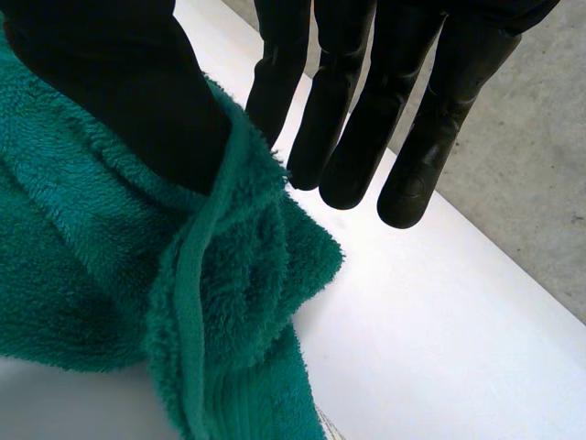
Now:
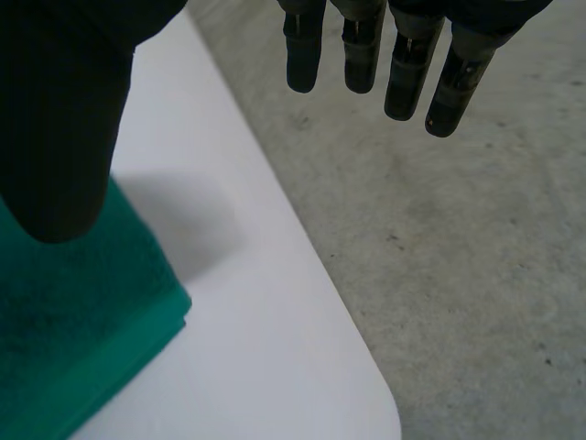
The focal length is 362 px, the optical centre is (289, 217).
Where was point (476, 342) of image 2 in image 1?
out of view
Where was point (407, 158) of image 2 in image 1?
[569, 145]
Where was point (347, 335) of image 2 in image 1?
[563, 317]
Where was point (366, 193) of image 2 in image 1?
[536, 188]
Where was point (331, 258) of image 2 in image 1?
[519, 252]
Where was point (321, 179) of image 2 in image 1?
[487, 188]
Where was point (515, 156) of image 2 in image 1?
out of view
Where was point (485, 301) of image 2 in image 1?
out of view
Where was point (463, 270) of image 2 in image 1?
out of view
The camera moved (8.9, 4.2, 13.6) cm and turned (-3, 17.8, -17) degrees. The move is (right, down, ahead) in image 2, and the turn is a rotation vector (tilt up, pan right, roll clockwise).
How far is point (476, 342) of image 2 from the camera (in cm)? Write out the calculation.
Match in image 1: out of view, so can't triangulate
Depth ~ 48.6 cm
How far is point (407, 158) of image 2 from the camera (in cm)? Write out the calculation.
Match in image 1: (569, 145)
Lens distortion: small
Without the rotation = (569, 145) rotated by (3, -17.8, 17) degrees = (432, 196)
Shift in y = 196 - 158 = 38 px
Pixels from centre = 196 - 217 = -21 px
Depth = (focal length * move down - pixels from centre * move ahead) / shift = (362 * 4.2 - (-21) * 13.6) / 38 = (1520.4 - (-285.6)) / 38 = 1806 / 38 = 47.5 cm
